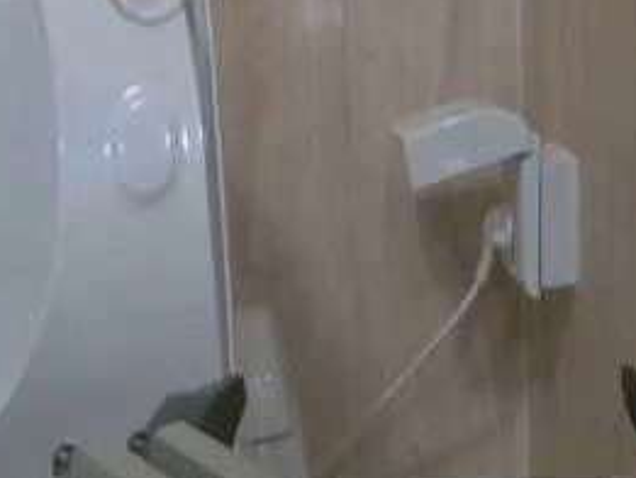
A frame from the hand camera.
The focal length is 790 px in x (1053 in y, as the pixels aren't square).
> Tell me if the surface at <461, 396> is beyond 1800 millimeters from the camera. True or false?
false
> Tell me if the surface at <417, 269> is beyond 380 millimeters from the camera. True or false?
true
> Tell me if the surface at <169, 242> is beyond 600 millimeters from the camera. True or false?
false
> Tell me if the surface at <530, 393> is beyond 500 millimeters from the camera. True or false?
true
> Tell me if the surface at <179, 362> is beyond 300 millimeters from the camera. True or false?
true
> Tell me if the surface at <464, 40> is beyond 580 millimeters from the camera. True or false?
true
